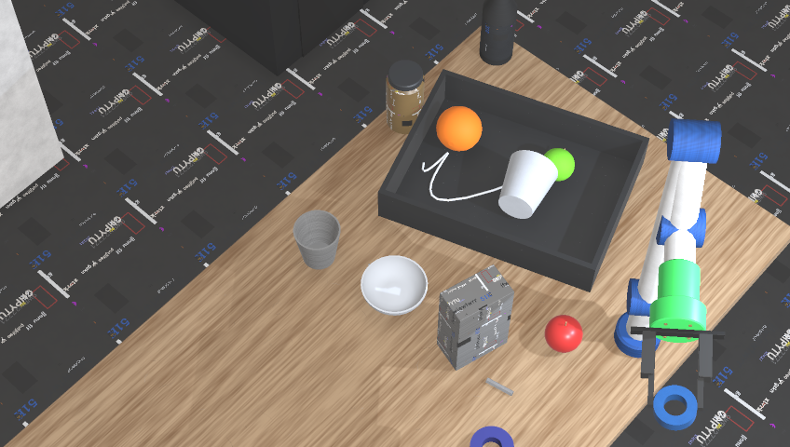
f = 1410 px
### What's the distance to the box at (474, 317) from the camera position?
2.22m

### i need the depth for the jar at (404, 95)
2.51m

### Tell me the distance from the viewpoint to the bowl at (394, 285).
2.44m

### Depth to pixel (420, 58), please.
3.89m

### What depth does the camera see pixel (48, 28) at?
3.94m

